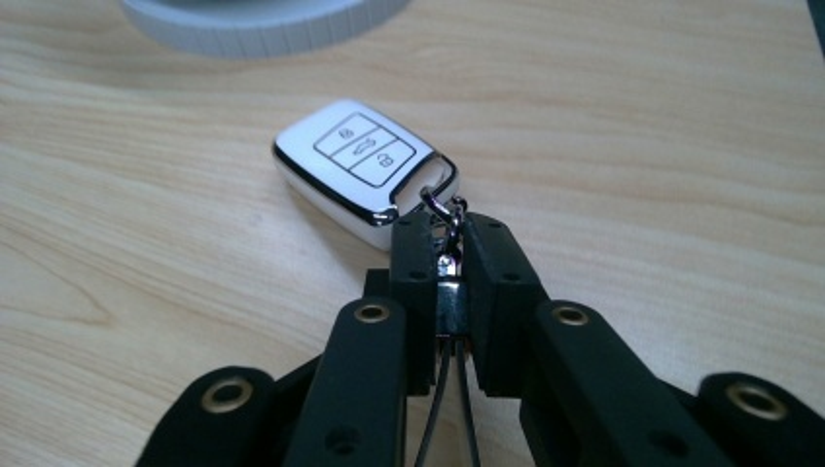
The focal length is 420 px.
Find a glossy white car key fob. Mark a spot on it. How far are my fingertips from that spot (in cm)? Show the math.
Where the fingertips would meet: pixel (444, 265), depth: about 11.2 cm
Glossy white car key fob: pixel (353, 160), depth: about 13.8 cm
Ahead = object depth - fingertip depth = 13.8 - 11.2 = 2.6 cm
Right of the fingertips: about -2.8 cm
Down from the fingertips: about -3.2 cm
Straight-line distance = sqrt(ahead^2 + right^2 + down^2) = sqrt(2.6^2 + (-2.8)^2 + (-3.2)^2) = 5.0 cm
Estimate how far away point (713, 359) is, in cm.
12.1
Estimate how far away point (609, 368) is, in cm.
6.0
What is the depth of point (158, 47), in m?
0.199
